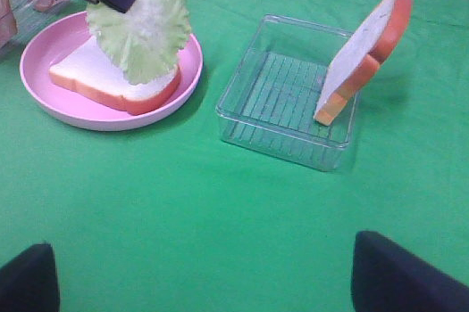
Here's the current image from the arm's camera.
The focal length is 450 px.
1. Must the jaws be moved left so they line up with the orange crust at x=396, y=28?
Nope.
2. How far away from the viewer does the orange crust at x=396, y=28 sit? Tell me briefly.
Close to 41.0 cm.
3. In the gripper's frame of reference, is the orange crust at x=396, y=28 up or down from the jaws' axis, and how much? Tell me briefly.
About 3.2 cm up.
